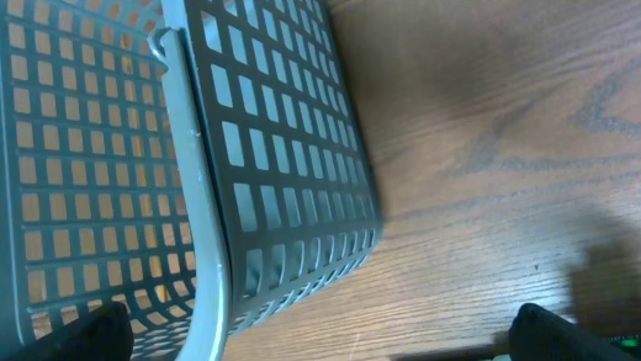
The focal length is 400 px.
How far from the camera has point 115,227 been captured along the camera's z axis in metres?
0.35

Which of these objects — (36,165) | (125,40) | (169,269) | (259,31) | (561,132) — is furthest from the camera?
(125,40)

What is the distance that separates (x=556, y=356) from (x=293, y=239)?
0.16 metres

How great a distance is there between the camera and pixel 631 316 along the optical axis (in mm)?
305

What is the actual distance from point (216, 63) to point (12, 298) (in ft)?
0.70

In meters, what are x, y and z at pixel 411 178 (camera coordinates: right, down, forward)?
(0.091, -0.002, 0.403)

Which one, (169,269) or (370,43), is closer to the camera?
(169,269)

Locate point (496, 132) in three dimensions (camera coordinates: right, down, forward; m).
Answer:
(0.159, -0.044, 0.363)

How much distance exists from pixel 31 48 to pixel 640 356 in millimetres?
527

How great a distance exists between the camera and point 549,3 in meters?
0.35

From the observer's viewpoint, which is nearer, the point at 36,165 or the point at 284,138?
the point at 284,138

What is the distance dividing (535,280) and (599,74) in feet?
0.58

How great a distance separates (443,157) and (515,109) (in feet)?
0.25

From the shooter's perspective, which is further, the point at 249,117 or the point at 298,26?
the point at 298,26

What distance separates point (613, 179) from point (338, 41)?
29.9cm

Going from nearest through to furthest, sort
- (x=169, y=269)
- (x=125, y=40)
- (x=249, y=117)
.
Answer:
(x=249, y=117)
(x=169, y=269)
(x=125, y=40)

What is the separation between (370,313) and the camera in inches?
16.49

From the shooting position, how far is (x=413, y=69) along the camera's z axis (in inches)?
16.04

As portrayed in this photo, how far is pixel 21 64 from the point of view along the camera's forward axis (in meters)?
0.32

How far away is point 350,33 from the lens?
0.45 m

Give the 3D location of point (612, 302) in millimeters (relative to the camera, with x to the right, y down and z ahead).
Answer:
(229, 96, 312)

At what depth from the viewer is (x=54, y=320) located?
0.916ft

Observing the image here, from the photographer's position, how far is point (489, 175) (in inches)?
14.34
